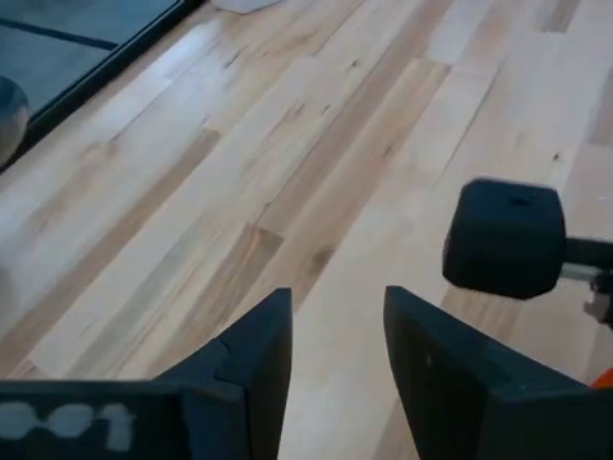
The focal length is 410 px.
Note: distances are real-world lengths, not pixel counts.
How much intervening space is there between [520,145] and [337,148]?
158 mm

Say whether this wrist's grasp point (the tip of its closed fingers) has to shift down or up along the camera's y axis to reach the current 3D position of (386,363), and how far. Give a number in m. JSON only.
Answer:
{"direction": "down", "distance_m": 0.067}

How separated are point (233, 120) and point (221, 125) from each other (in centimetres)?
1.4

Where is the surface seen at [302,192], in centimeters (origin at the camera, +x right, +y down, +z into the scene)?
(-0.4, -3.3, 36.9)

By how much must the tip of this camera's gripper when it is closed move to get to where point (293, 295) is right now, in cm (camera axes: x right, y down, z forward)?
(-2.0, 2.9, 20.1)

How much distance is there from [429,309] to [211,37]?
0.562 m

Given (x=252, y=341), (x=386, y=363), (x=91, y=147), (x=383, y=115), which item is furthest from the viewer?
(x=91, y=147)

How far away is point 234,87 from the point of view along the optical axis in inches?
18.87

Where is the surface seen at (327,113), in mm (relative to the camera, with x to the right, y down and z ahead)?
(22, -119, 424)

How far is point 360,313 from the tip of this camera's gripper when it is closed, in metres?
0.189

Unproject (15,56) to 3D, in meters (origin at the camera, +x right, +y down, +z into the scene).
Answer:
(-1.775, -1.057, 2.500)

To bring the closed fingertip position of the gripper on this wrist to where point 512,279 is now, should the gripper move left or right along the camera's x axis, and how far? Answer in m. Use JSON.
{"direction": "right", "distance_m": 0.067}

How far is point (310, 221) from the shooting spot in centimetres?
34.8

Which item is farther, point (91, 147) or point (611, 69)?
point (91, 147)

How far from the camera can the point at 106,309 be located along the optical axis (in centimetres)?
33.4

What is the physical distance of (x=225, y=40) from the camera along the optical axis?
21.49 inches

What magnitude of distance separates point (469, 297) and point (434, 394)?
8.97 inches

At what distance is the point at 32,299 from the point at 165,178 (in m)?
0.159

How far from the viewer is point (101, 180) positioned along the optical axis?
429 millimetres

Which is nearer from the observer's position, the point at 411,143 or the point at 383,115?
the point at 411,143

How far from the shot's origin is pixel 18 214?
0.422 meters

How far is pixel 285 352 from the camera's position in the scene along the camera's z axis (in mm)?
86

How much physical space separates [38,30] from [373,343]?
328.0 cm

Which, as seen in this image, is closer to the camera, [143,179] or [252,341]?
[252,341]

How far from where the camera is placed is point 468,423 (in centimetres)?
6.5

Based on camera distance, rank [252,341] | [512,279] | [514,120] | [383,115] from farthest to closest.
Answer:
[383,115]
[514,120]
[512,279]
[252,341]

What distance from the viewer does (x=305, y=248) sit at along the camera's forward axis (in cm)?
33.3
